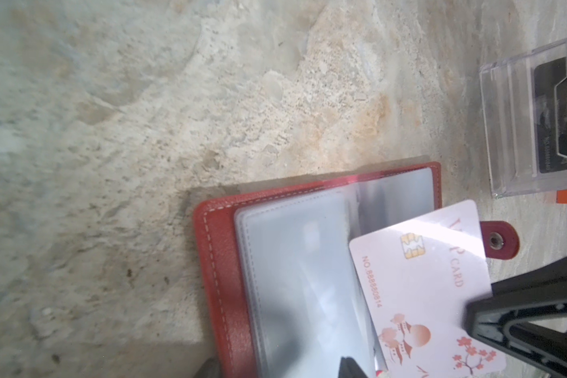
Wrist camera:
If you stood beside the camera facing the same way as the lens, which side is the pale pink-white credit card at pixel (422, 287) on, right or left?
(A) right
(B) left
A
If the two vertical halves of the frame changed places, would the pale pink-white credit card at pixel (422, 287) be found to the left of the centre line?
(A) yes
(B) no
A
